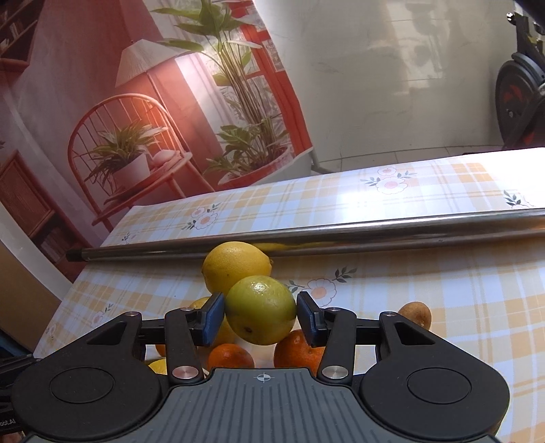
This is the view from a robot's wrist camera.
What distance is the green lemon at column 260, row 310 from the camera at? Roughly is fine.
129mm
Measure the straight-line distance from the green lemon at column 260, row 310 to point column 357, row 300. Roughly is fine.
102mm
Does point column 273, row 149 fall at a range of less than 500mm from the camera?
No
